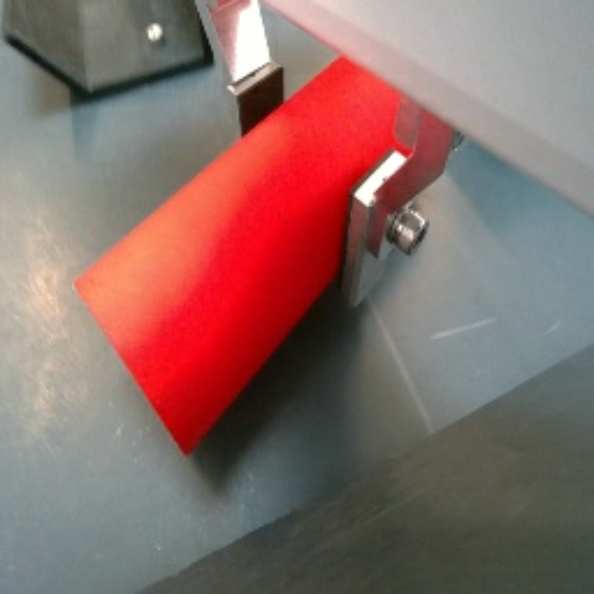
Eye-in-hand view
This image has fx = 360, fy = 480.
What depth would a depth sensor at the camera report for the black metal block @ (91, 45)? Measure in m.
Approx. 0.232 m.
